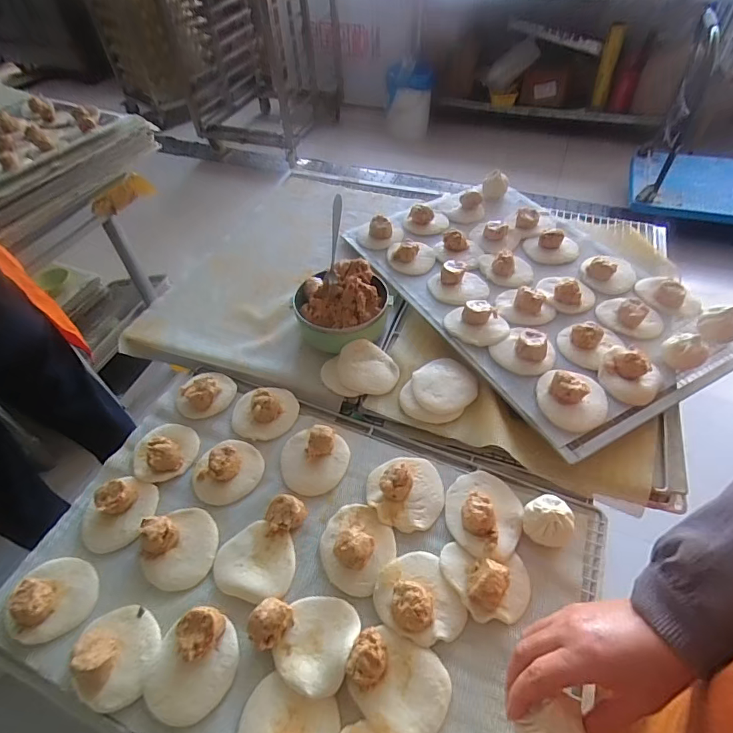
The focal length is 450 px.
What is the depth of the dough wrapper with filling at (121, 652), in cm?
43.8
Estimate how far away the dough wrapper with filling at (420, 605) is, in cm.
46.0
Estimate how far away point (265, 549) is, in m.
0.49
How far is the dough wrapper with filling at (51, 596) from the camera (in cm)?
47.8
